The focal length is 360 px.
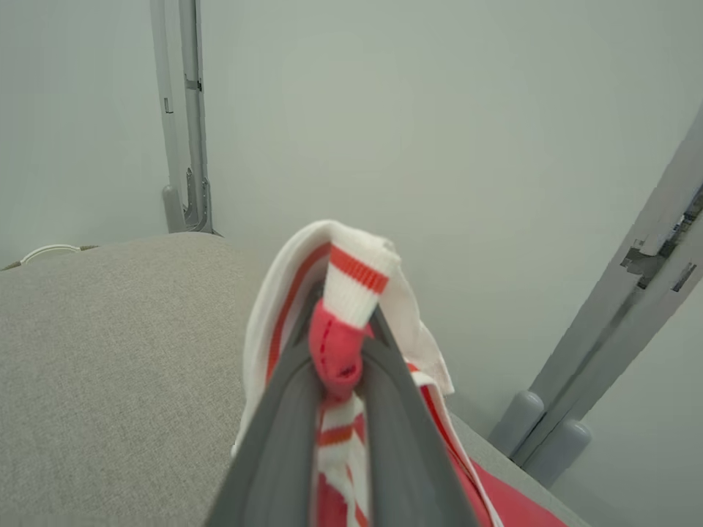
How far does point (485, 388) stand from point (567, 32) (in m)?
0.499

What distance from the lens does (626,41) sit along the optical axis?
0.367 metres

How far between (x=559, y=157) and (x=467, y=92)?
144 millimetres

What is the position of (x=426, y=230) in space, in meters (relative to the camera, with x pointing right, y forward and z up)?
(0.119, 0.592, 0.054)

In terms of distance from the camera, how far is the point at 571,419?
0.524 metres

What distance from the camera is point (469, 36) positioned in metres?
0.464

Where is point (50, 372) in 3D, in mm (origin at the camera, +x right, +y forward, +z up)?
(-243, 272, -89)

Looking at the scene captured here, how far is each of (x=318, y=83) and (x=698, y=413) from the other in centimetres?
71.6

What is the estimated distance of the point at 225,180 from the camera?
0.974 metres

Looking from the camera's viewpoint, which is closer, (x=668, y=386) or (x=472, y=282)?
(x=668, y=386)

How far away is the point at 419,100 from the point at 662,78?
0.911 ft

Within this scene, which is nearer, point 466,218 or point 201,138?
point 466,218

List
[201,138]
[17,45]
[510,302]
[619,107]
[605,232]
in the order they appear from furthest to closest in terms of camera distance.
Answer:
[201,138], [17,45], [510,302], [605,232], [619,107]

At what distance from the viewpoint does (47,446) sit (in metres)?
0.228

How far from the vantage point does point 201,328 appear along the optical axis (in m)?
0.345

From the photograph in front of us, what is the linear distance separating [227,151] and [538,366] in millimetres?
839

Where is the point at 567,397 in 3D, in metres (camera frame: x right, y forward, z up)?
(0.300, 0.520, -0.187)

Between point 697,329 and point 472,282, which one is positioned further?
point 472,282

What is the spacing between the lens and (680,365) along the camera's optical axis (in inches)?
16.44

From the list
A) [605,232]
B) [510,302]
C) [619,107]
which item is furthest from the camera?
[510,302]

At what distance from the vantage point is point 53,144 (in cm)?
69.6

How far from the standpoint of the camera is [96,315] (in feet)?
1.083

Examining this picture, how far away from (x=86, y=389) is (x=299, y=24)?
663 mm
